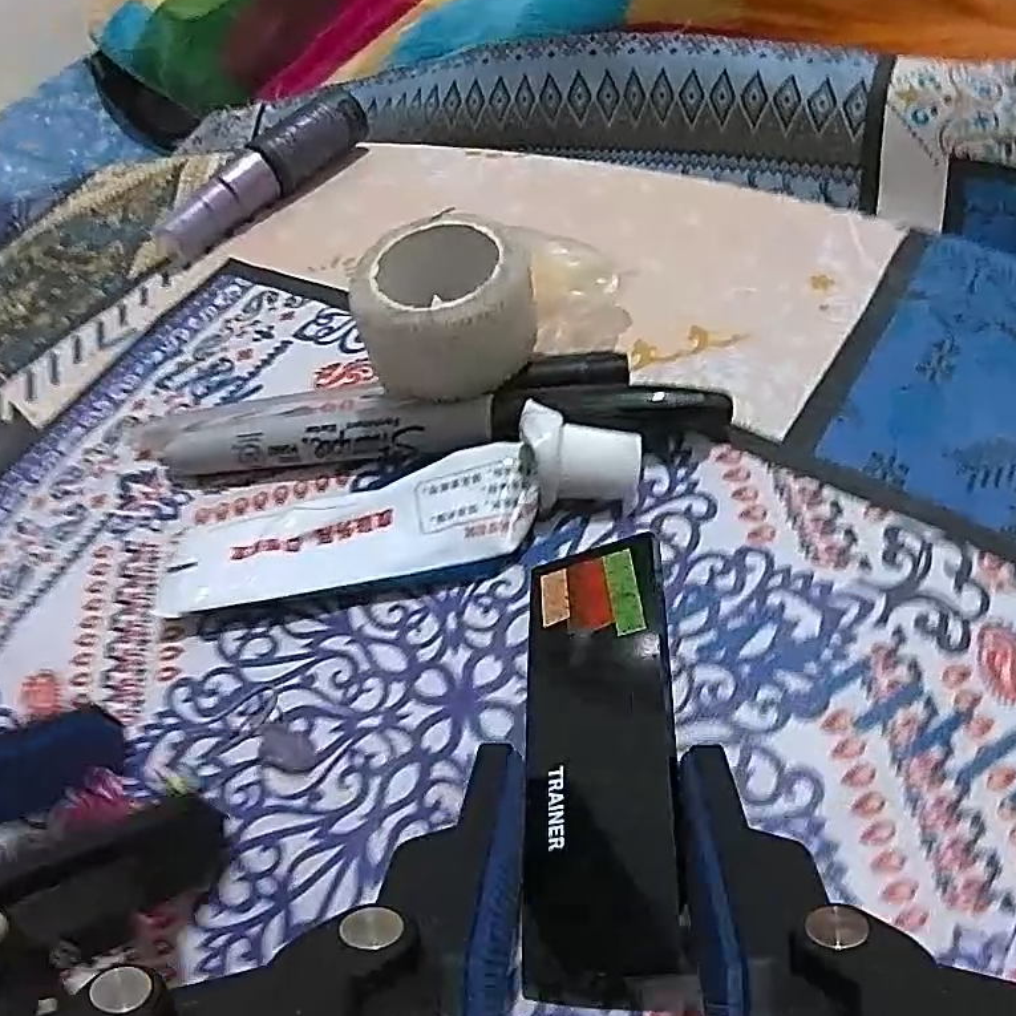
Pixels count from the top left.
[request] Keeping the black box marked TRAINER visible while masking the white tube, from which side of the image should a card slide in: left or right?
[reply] left
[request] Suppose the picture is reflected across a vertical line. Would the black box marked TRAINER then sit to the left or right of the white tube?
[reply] left
